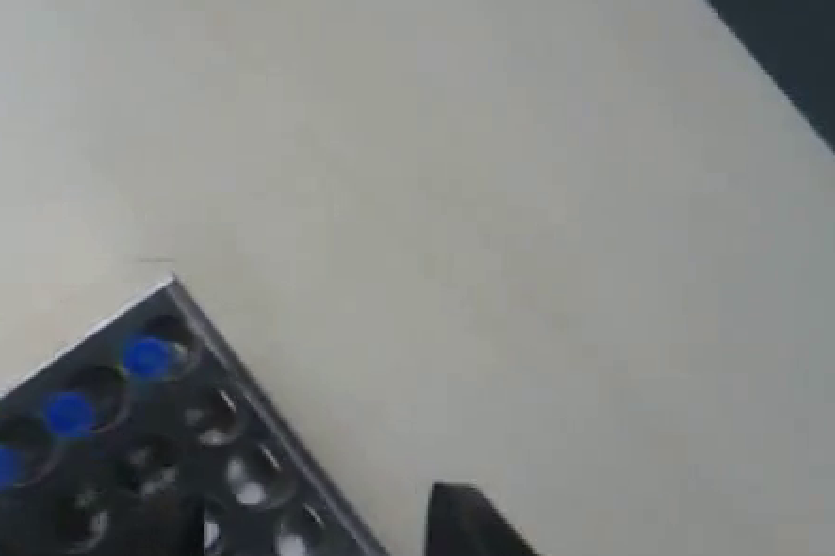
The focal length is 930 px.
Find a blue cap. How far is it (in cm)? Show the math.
Location: (68, 409)
Edge pixels: (44, 414), (95, 414)
Span in the image = 95 − 44 = 51 px
Real span ≈ 1.3 cm
Distance from the camera = focal length × real span ÷ span in the image = 930 × 1.3 ÷ 51 = 23.7 cm
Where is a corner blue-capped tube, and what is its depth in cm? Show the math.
Location: (147, 360)
Edge pixels: (121, 358), (172, 358)
Span in the image = 172 − 121 = 51 px
Real span ≈ 1.4 cm
Distance from the camera = focal length × real span ÷ span in the image = 930 × 1.4 ÷ 51 = 25.5 cm
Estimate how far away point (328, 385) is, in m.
0.379
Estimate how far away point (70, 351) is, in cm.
28.0
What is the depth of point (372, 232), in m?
0.395
